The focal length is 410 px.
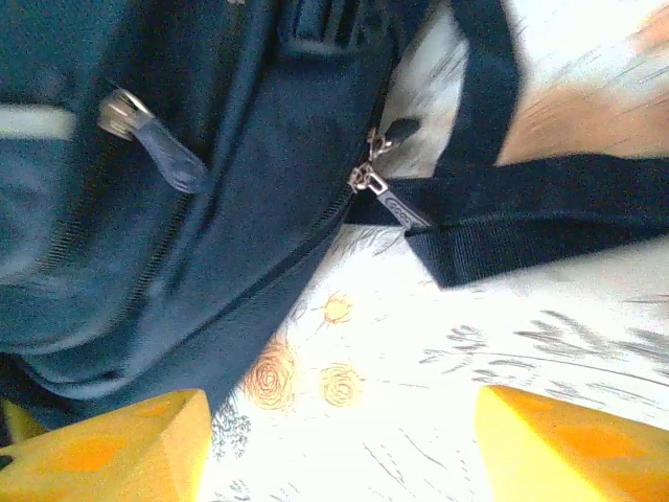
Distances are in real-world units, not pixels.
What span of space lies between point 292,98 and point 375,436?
0.15m

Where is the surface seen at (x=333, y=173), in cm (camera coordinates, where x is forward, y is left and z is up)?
(16.5, 0.1, 3.1)

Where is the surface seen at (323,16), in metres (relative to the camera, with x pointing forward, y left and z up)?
(0.153, 0.005, 0.089)

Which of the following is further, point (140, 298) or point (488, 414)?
point (140, 298)

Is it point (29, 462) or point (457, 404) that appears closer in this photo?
point (29, 462)

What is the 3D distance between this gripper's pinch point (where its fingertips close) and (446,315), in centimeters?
9.1

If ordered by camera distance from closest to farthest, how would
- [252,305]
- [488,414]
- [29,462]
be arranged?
[29,462]
[488,414]
[252,305]

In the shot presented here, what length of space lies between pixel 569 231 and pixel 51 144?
18.6 centimetres

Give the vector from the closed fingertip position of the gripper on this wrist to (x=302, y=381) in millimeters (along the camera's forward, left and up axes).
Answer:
(109, 19, -29)

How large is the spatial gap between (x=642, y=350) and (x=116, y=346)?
0.663ft

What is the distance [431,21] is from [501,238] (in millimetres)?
115

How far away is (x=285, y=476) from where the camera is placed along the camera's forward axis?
0.20 meters

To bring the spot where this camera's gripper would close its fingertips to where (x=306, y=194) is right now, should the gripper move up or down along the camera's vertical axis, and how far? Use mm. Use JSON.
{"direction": "up", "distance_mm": 58}

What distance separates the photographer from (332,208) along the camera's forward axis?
17.0cm

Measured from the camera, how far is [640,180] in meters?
0.14

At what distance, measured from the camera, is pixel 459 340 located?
167 mm

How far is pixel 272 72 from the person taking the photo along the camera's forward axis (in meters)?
0.16

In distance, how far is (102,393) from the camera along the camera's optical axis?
186mm

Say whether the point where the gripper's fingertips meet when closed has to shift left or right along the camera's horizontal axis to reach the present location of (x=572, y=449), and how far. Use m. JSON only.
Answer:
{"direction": "right", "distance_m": 0.036}

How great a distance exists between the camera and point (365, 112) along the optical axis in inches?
6.53

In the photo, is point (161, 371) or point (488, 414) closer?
point (488, 414)

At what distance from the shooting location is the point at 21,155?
0.14 meters

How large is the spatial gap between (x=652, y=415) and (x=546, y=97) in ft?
0.40

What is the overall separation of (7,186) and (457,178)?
169mm

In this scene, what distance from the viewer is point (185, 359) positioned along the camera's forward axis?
0.19 meters

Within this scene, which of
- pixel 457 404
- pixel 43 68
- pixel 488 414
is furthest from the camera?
pixel 457 404

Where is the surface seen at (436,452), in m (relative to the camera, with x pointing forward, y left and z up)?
(0.164, -0.040, -0.082)
